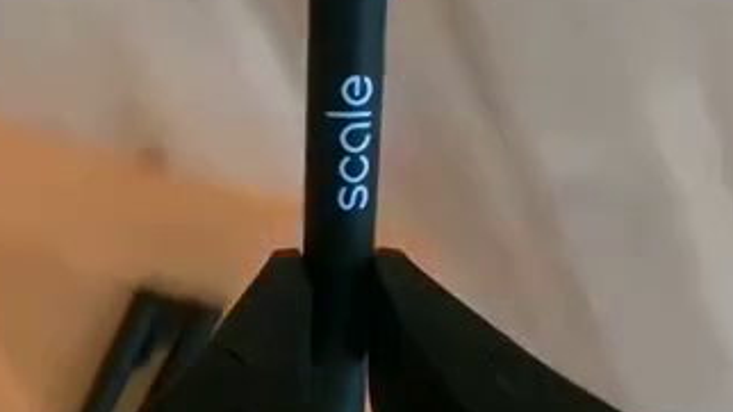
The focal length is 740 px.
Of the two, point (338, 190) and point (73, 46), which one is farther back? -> That would be point (73, 46).
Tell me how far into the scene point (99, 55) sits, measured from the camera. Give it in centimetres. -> Looks like 19.8 centimetres.
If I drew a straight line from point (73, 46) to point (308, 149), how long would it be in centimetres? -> The distance is about 13.2 centimetres.
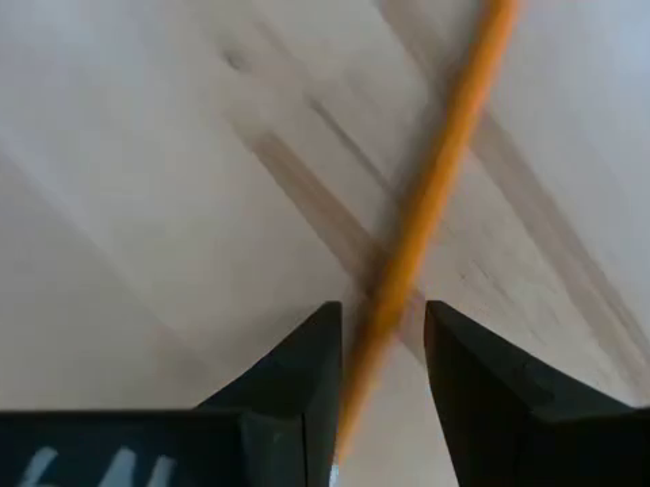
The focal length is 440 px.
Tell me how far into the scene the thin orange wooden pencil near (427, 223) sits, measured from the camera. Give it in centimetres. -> Looks like 11.0 centimetres.
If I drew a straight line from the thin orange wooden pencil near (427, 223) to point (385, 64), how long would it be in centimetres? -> The distance is about 4.0 centimetres.
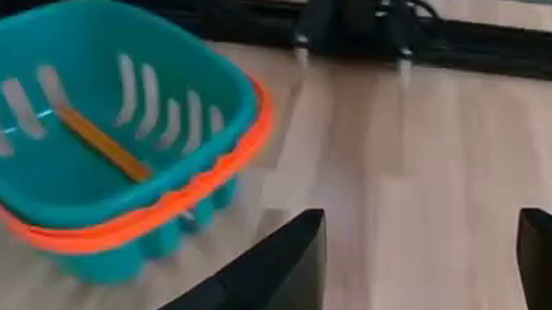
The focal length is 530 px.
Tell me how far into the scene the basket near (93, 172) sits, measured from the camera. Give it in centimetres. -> Looks like 42.2 centimetres.
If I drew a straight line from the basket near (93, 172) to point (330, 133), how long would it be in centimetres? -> The distance is about 18.7 centimetres.
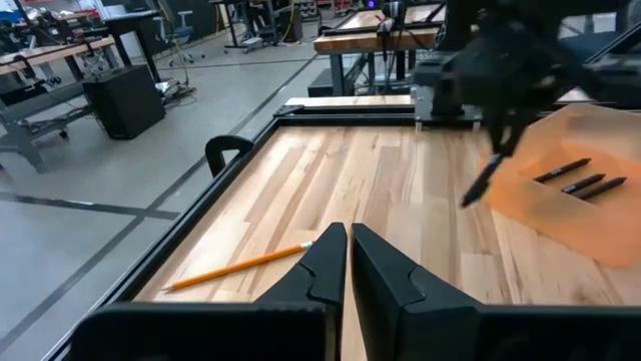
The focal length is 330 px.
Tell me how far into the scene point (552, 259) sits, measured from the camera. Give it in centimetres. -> Looks like 35.3 centimetres.
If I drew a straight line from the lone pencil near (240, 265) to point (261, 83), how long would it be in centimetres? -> The distance is about 431.8 centimetres.
